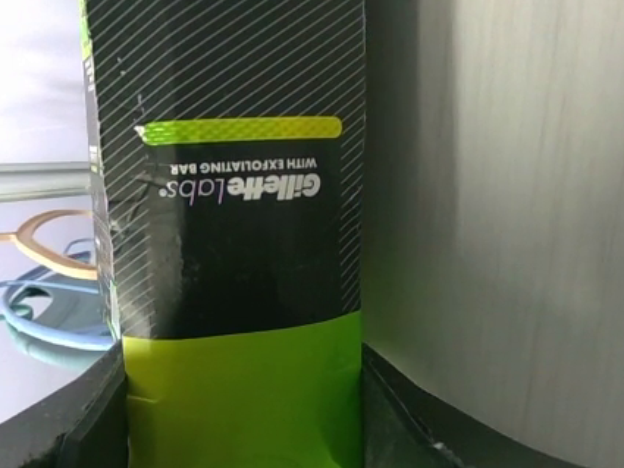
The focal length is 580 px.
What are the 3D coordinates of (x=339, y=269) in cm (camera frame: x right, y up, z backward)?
(0.5, -0.7, -11.1)

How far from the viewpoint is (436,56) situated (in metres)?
0.12

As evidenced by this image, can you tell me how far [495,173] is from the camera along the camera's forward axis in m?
0.11

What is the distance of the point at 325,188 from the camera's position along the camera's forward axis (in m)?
0.11

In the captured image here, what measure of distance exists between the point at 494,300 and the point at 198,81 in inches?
2.78

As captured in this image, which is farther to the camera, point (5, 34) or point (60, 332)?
point (5, 34)

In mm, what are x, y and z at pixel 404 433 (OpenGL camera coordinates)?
(15, -33, -95)

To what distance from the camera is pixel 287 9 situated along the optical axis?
10.2 cm

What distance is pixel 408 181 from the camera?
0.442 feet

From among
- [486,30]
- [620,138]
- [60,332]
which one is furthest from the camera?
[60,332]

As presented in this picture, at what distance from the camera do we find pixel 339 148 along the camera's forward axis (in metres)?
0.11

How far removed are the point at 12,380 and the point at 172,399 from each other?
34.27 inches

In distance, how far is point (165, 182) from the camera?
100 mm

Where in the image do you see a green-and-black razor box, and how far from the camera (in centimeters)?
(238, 198), 10.3 centimeters

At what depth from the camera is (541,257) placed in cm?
10.6

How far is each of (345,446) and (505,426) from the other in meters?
0.04

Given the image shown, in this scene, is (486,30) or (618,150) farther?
(486,30)
